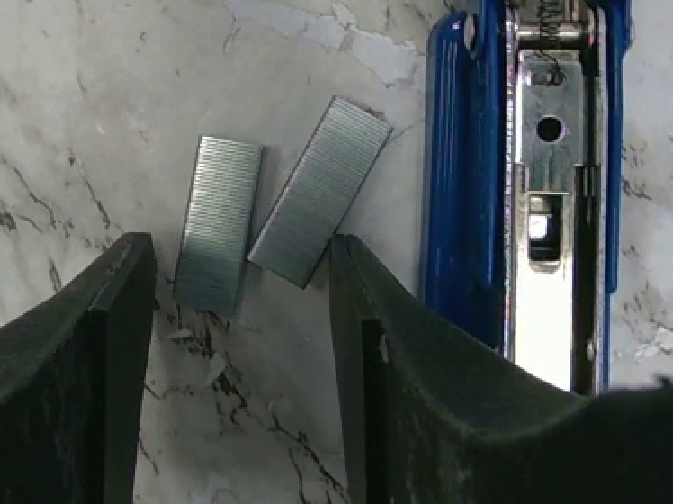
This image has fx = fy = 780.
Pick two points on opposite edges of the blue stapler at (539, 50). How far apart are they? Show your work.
Real span ≈ 3.4 cm
Endpoints: (431, 45), (622, 55)
Apparent span = √((622 − 431)² + (55 − 45)²) = 191 px
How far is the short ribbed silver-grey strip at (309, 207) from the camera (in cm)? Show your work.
Real span ≈ 3.6 cm
Endpoints: (274, 272), (364, 110)
Apparent span = √((364 − 274)² + (272 − 110)²) = 185 px
Distance from the camera = focal length × real span / apparent span = 780 × 3.6 / 185 = 15.2 cm
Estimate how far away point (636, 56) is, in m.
0.147
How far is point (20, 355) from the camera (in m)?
0.087
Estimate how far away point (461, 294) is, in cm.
13.5
